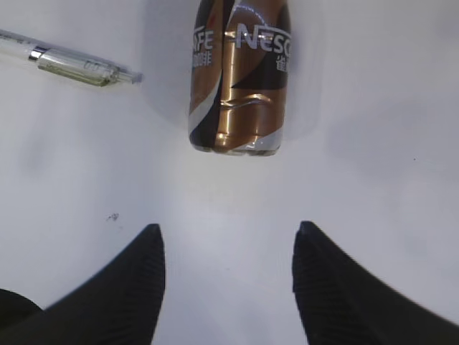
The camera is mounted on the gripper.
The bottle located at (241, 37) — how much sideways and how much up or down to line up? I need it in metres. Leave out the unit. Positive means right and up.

(0.009, 0.054)

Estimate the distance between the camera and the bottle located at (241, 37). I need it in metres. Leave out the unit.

0.187

